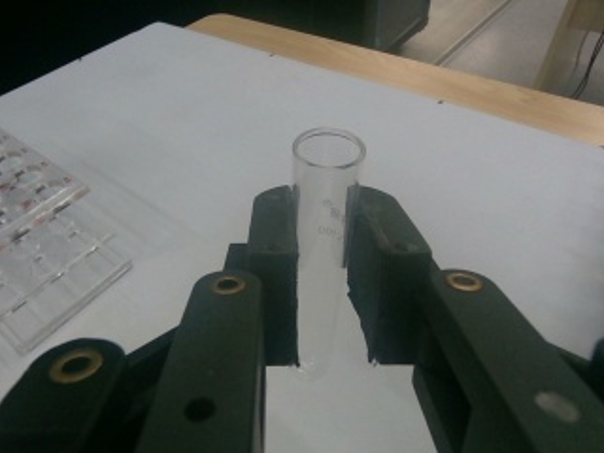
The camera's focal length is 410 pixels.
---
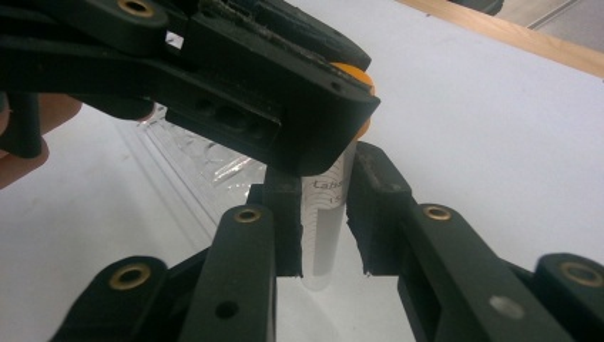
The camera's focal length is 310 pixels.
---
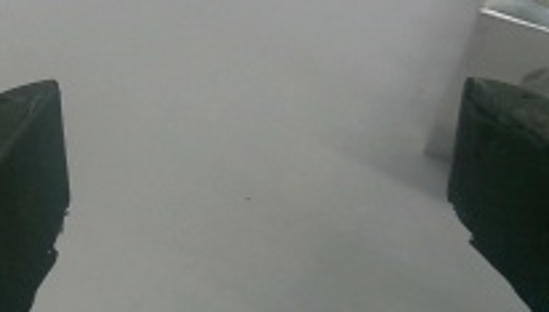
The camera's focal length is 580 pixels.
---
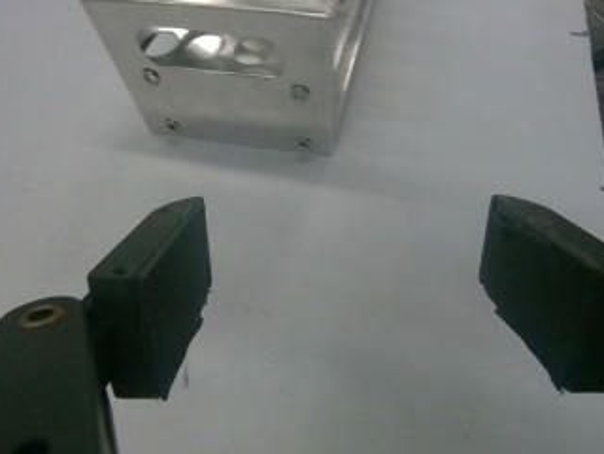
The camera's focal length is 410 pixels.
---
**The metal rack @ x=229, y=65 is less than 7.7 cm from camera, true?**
No.

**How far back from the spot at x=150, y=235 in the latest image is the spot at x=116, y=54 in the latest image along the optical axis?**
by 10.2 cm

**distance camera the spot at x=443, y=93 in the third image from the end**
29.2 cm.

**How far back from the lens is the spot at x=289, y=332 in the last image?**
About 15.8 cm from the camera.

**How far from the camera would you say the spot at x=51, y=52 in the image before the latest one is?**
Close to 24.9 cm.

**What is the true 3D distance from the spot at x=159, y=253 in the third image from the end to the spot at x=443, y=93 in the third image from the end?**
27.5 cm

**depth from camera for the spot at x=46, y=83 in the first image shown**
Close to 44.5 cm.

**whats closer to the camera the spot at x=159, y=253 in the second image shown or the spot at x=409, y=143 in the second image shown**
It looks like the spot at x=159, y=253 in the second image shown is nearer.

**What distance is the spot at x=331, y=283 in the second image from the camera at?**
Estimated at 18.2 cm.

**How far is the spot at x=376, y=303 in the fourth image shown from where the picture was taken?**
Its depth is about 16.1 cm.

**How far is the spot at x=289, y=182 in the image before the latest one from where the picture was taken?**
21.4 cm, roughly.

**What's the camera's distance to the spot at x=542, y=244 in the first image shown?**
Roughly 26.4 cm from the viewpoint.

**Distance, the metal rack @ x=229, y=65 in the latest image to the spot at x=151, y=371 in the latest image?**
Just about 13.7 cm.

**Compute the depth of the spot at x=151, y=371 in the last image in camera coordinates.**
I'd estimate 7.3 cm.

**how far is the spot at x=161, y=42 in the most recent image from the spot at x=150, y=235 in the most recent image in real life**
Best guess: 13.0 cm.

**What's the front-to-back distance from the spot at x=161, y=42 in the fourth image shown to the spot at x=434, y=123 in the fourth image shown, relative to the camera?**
3.2 cm, approximately.

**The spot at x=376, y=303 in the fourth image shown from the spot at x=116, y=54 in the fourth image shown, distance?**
About 15.7 cm, straight-line.

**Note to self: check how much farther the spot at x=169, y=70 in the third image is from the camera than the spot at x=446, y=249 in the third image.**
By about 4.2 cm.

